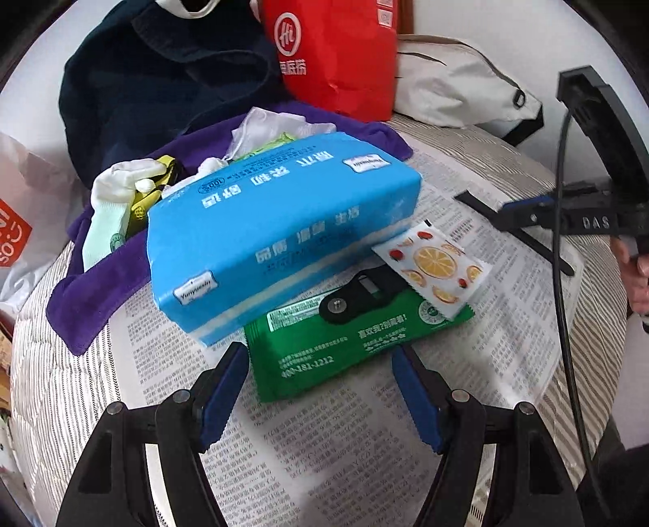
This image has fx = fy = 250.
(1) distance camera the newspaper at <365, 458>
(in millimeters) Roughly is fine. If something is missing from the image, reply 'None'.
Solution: The camera is 93 mm from the newspaper at <365, 458>.
